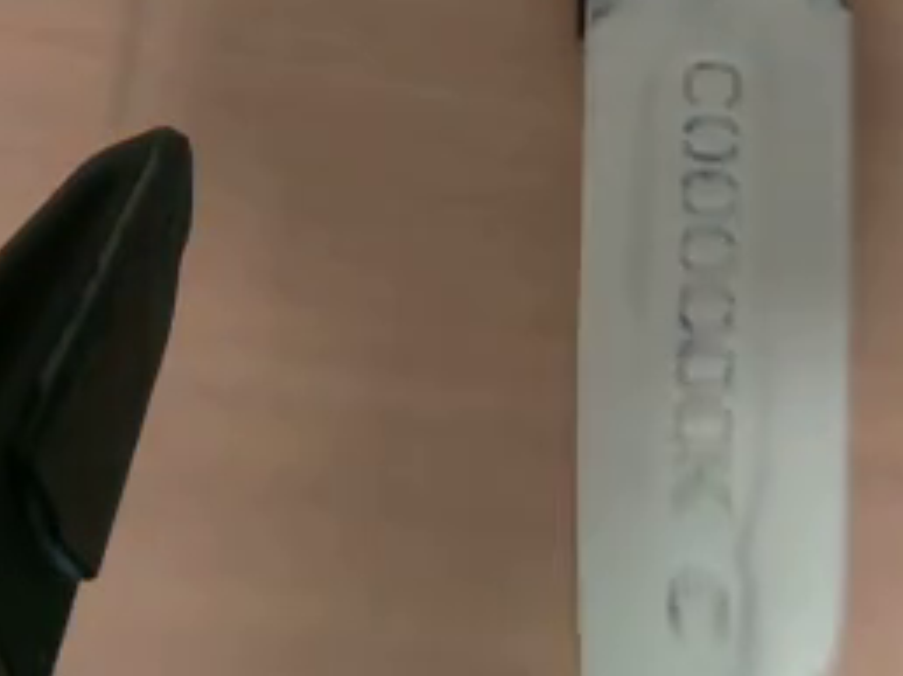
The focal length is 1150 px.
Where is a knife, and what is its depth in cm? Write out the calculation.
Pixel: (712, 316)
Edge pixels: (587, 178), (849, 190)
Apparent size = sqrt((849 - 587)^2 + (190 - 178)^2) = 262 px
True size: about 4.4 cm
Distance = focal length * true size / apparent size = 1150 * 4.4 / 262 = 19.3 cm
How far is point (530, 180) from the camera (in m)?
0.207
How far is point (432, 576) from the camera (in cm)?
19.1
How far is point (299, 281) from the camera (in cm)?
20.3
